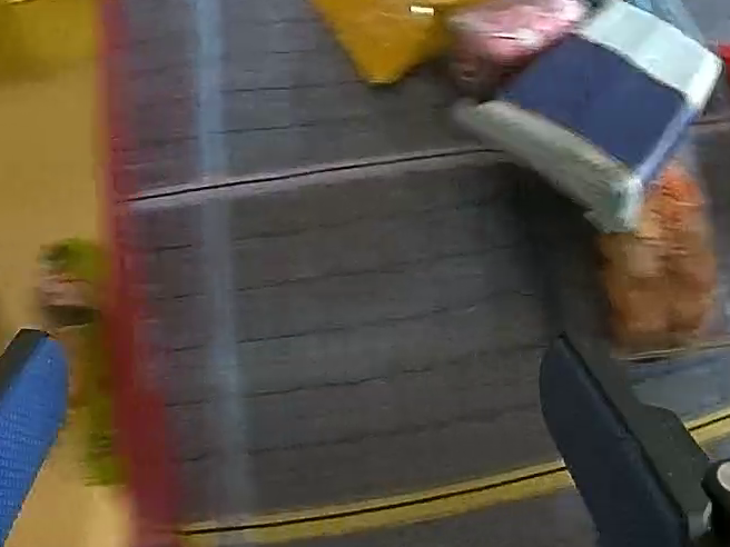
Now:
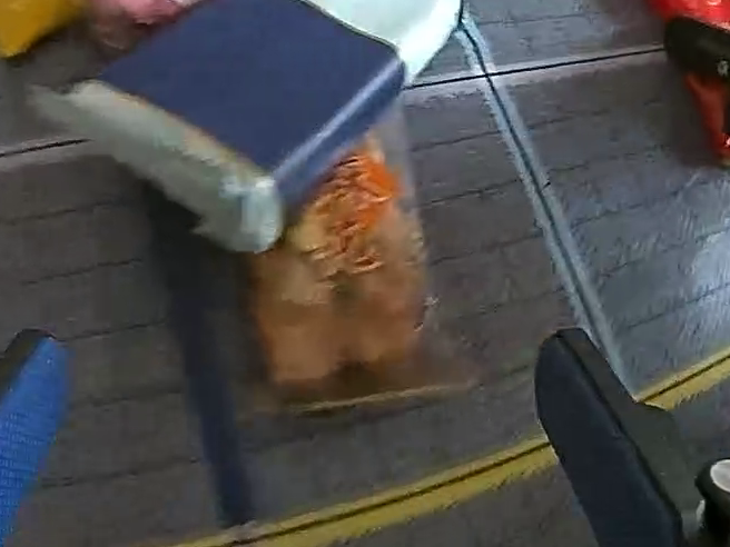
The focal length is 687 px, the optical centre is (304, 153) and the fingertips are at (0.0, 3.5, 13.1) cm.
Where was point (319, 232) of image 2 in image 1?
[653, 225]
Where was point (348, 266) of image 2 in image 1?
[671, 250]
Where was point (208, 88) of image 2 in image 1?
[580, 115]
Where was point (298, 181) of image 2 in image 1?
[645, 185]
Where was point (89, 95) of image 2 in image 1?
[502, 111]
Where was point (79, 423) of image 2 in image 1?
[473, 369]
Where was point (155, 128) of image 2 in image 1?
[557, 138]
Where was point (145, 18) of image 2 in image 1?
[508, 61]
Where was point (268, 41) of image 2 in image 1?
[604, 83]
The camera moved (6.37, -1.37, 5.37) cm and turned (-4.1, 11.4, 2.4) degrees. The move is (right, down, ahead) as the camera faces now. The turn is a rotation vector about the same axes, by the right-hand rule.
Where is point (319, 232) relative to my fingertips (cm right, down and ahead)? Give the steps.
Match in image 1: (653, 225)
Lens distortion: too large to triangulate
Estimated depth ≈ 15.3 cm
Right of the camera = (x - centre x) * depth / focal length = (319 - 304) * 15.3 / 687 = 0.3 cm
Down from the camera = (y - centre y) * depth / focal length = (232 - 153) * 15.3 / 687 = 1.8 cm
Offset = (right, down, depth) - fingertips = (0.3, 1.8, 15.3) - (0.0, 3.5, 13.1) = (0.3, -1.7, 2.2) cm
Would closing now pinch that exact spot? no
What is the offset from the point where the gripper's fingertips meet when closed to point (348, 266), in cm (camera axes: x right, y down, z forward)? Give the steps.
Match in image 1: (671, 250)
Lens distortion: too large to triangulate
Estimated depth ≈ 15.0 cm
Right of the camera = (x - centre x) * depth / focal length = (348 - 304) * 15.0 / 687 = 1.0 cm
Down from the camera = (y - centre y) * depth / focal length = (266 - 153) * 15.0 / 687 = 2.5 cm
Offset = (right, down, depth) - fingertips = (1.0, 2.5, 15.0) - (0.0, 3.5, 13.1) = (1.0, -1.0, 1.9) cm
Would closing now pinch that exact spot? no
